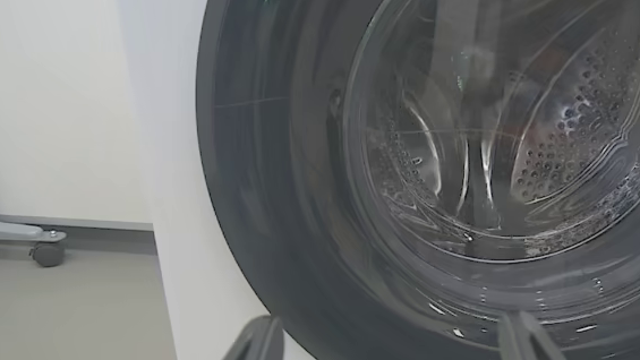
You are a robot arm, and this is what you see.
- What's the depth to the surface at [204, 146]? Reply in plain English.
- Its depth is about 39.8 centimeters.
- Camera-to-surface at [213, 43] range? Reply in plain English.
- Somewhere near 37.8 centimeters.
- closer to camera: the surface at [57, 319] or the surface at [324, 320]? Reply in plain English.
- Closer: the surface at [324, 320]
- What is the distance between the camera and the surface at [586, 198]? Reply in plain English.
- Somewhere near 44.9 centimeters.
